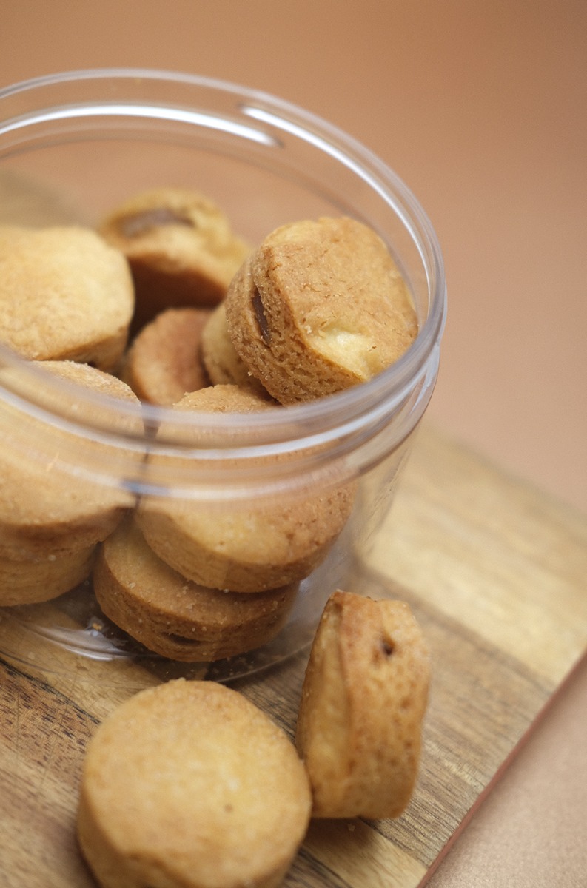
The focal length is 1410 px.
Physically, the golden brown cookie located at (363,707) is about 39 mm in length.
